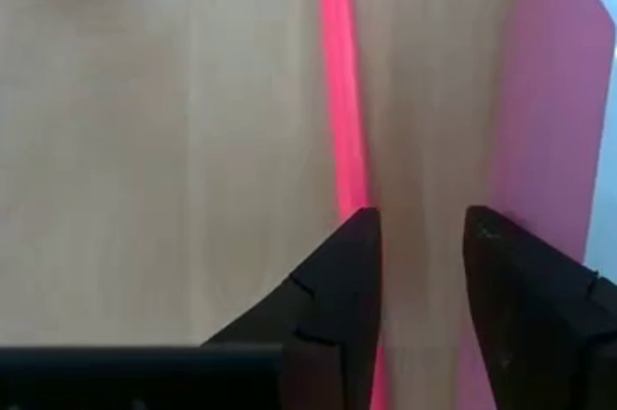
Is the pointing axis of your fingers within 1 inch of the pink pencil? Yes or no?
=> No.
